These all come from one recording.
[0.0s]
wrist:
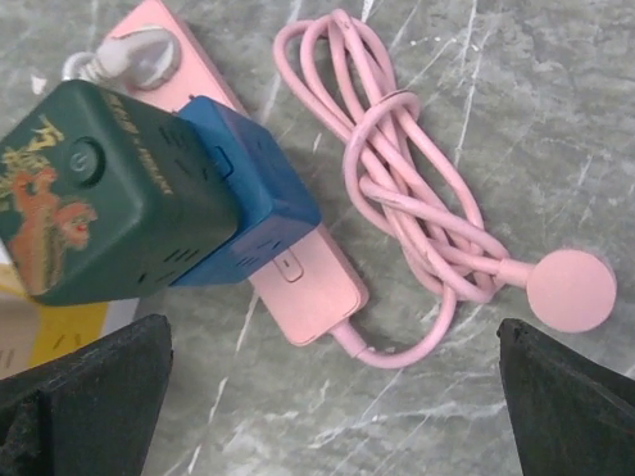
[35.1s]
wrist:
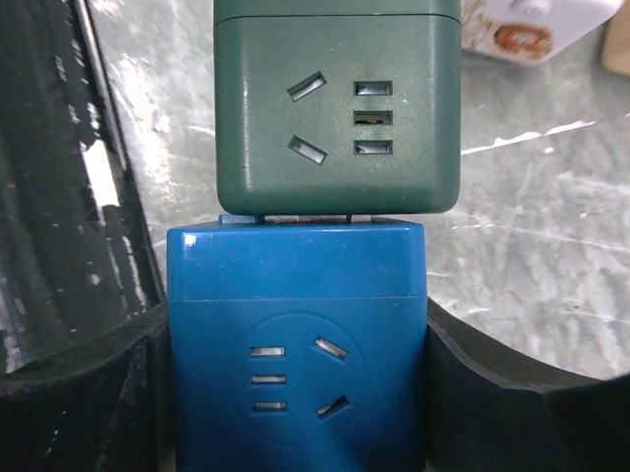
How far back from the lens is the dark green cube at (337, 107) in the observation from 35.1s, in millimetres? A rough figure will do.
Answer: Approximately 93 millimeters.
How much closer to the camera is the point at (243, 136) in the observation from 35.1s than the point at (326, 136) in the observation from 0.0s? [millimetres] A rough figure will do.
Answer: 218 millimeters.
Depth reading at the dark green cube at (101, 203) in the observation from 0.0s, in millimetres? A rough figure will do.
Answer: Approximately 171 millimeters.
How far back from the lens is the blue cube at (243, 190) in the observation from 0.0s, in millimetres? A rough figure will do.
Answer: Approximately 219 millimeters.
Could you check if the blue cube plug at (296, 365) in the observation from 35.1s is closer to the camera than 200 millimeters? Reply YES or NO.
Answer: YES.
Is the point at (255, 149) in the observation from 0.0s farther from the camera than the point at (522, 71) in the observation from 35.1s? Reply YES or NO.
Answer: YES.
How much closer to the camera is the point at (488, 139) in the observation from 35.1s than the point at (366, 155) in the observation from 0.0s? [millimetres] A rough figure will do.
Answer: 69 millimeters.
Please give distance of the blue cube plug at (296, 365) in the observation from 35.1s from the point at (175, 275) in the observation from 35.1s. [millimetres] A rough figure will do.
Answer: Approximately 33 millimeters.
